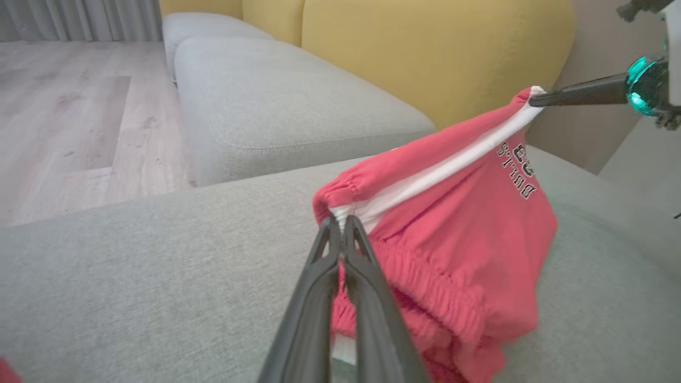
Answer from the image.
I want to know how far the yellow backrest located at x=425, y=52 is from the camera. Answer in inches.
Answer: approx. 27.9 in
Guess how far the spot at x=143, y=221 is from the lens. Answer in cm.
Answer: approx. 22.6 cm
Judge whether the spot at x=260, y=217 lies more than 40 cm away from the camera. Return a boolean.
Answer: false
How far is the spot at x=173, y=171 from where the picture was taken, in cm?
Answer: approx. 88.9 cm
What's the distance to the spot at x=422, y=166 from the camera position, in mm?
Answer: approx. 147 mm
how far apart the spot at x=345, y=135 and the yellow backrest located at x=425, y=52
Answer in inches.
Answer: approx. 16.1 in
